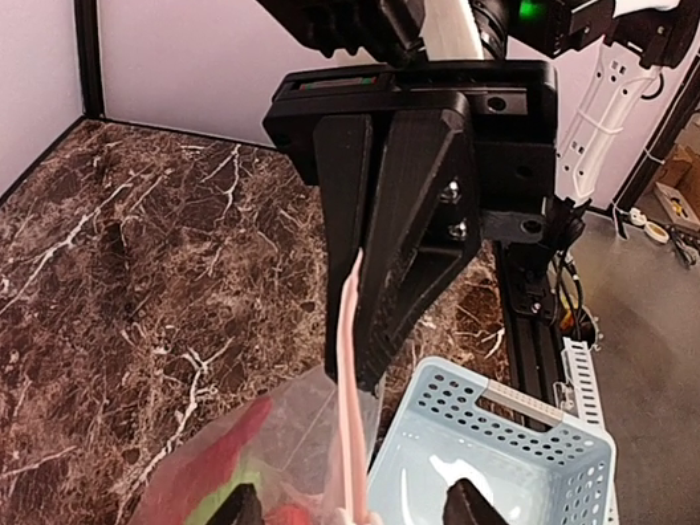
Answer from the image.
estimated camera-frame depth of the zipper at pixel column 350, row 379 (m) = 0.114
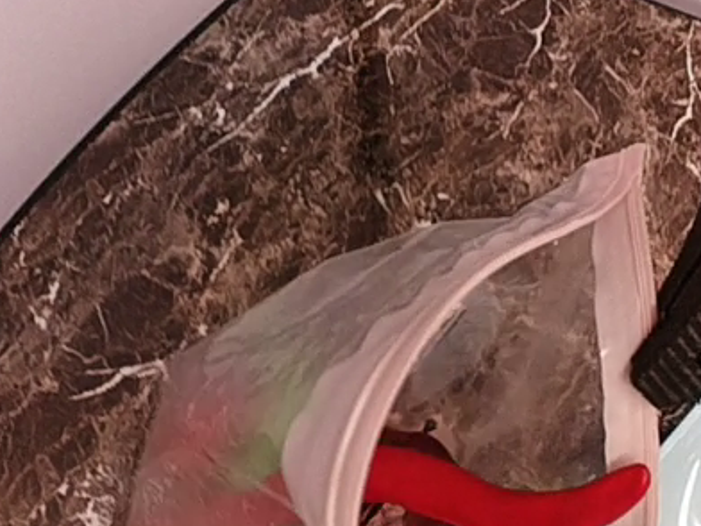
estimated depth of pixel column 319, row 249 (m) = 0.462
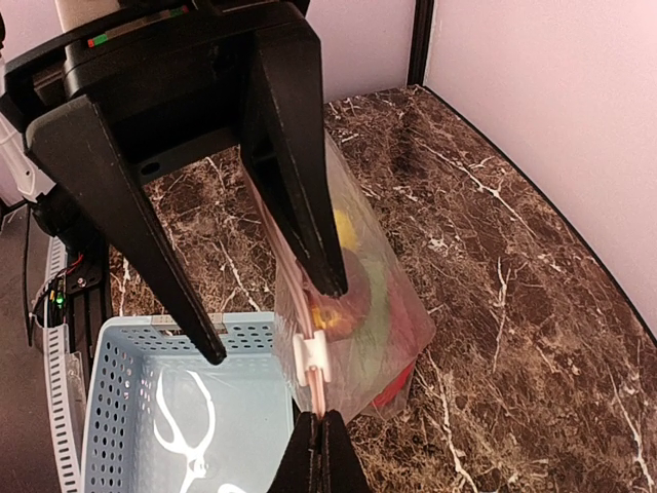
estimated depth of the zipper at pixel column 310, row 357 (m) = 0.093
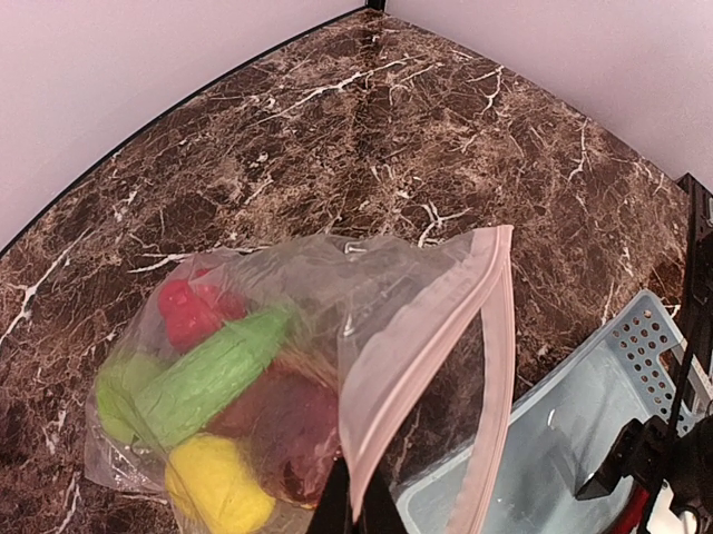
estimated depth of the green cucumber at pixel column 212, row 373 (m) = 0.220
